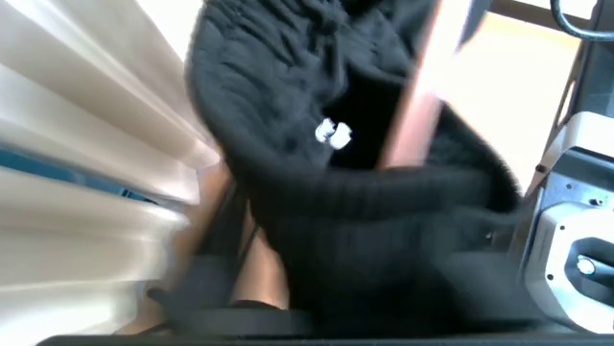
Q: distance between the point at (72, 202) and the point at (105, 315), in cm? Answer in a sentence. Answer: A straight line from the point at (72, 202) to the point at (105, 315) would be 49.3 cm long.
Q: distance between the point at (159, 143) and the point at (127, 301), in cm? Answer in a sentence. Answer: A straight line from the point at (159, 143) to the point at (127, 301) would be 59.7 cm long.
Q: distance between the point at (505, 28) and the point at (116, 170), in cm? Answer in a sentence. Answer: A straight line from the point at (505, 28) to the point at (116, 170) would be 160.0 cm long.
When you look at this photo, can you tell me which of the two, the point at (159, 143) or the point at (43, 24), is positioned farther away from the camera that took it? Answer in a sentence. Answer: When the point at (159, 143) and the point at (43, 24) are compared by camera distance, the farther is the point at (159, 143).
Which is nearest the camera out of the point at (105, 315) and the point at (116, 170)? Answer in a sentence. Answer: Looking at the point at (105, 315) and the point at (116, 170), the camera sits closer to the point at (116, 170).
Find the depth of the point at (505, 28). Report lengths in cm. Answer in a sentence. Answer: From the viewpoint of this photo, the point at (505, 28) is 136.1 cm away.
